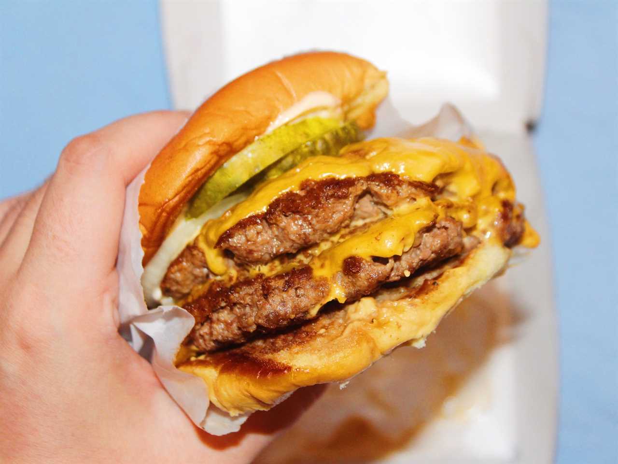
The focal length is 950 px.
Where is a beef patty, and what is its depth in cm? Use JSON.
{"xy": [308, 289], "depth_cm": 28.6}
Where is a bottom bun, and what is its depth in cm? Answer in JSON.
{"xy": [342, 336], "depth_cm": 28.2}
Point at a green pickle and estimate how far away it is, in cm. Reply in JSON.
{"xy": [274, 157], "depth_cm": 29.8}
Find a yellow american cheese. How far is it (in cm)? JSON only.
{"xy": [402, 226], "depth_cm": 28.3}
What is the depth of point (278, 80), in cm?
30.3
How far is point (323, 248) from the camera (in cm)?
29.8
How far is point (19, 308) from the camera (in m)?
0.293
